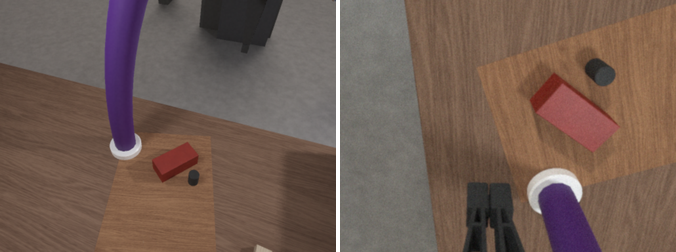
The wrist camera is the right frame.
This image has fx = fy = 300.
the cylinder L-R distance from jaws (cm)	right by 15
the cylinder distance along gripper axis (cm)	26
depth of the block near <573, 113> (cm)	41
